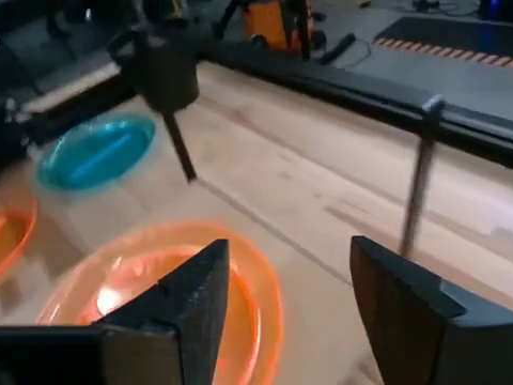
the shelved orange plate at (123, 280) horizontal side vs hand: Left
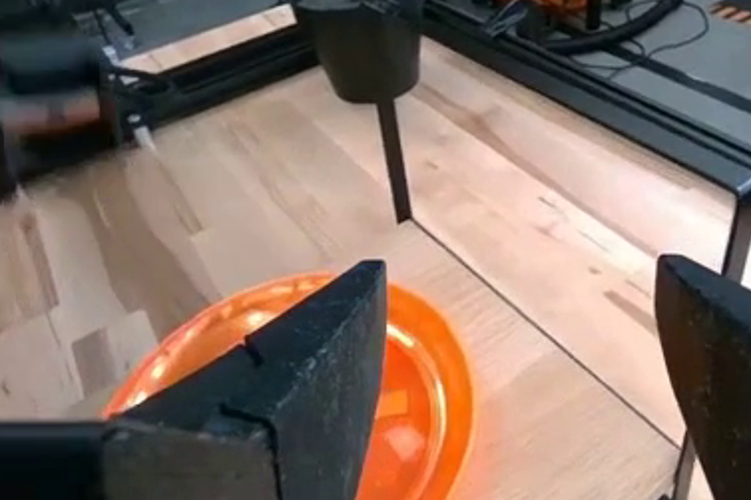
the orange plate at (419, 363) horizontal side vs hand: Left
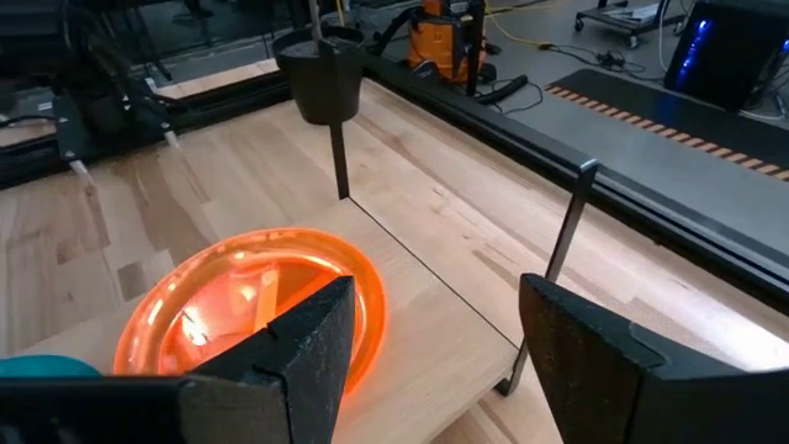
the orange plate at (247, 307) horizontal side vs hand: Left
